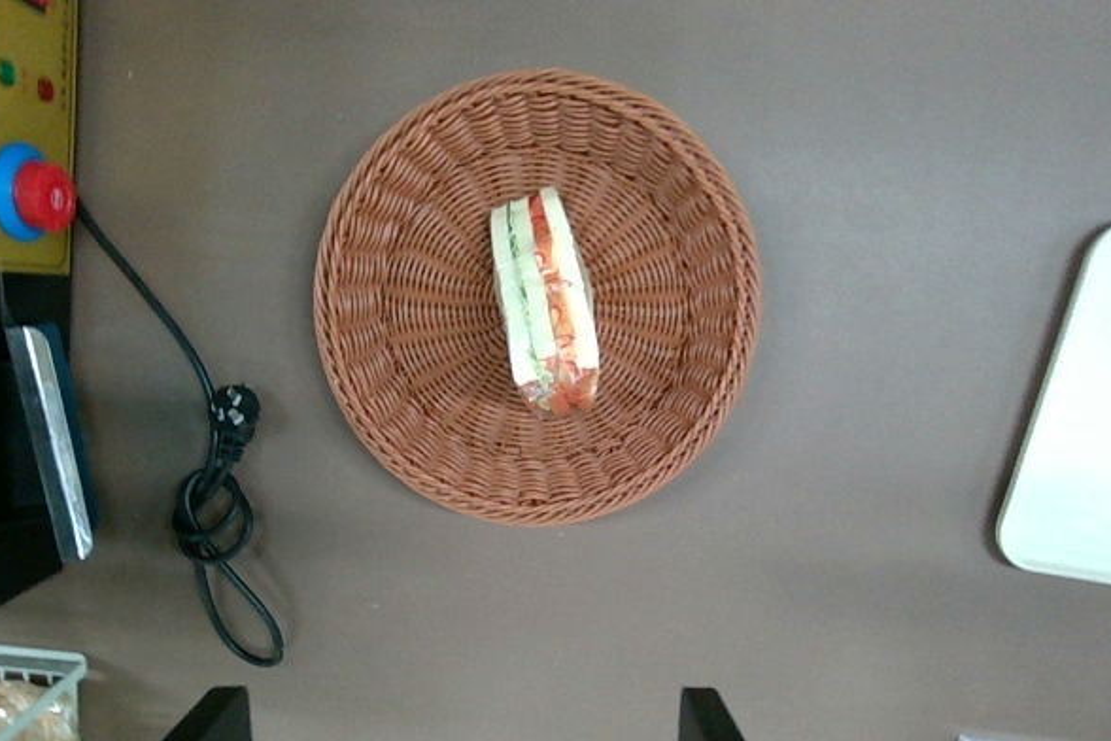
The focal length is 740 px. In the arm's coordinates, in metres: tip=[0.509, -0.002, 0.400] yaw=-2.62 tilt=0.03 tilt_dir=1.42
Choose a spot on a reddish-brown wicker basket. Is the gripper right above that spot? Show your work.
Reddish-brown wicker basket: at (410, 331)
Spot straight below the gripper: (517, 434)
Error right in the picture ≈ -0.076 m
Error up in the picture ≈ 0.076 m
Picture right, in the arm's axes = (cos(yaw), sin(yaw)) = (cos(-2.62), sin(-2.62)) = (-0.867, -0.498)
Picture up, in the arm's axes = (-sin(yaw), cos(yaw)) = (0.498, -0.867)
Move = error right × picture right + error up × picture up = -0.076 × (-0.867, -0.498) + 0.076 × (0.498, -0.867) = (0.104, -0.028) m
Target = tip + move = (0.509, -0.002) + (0.104, -0.028) = (0.613, -0.030) m
Distance to move = √(0.104² + (-0.028)²) = 0.108 m
Lined up (within 0.02 m)? 0.108 ≥ 0.02, so no
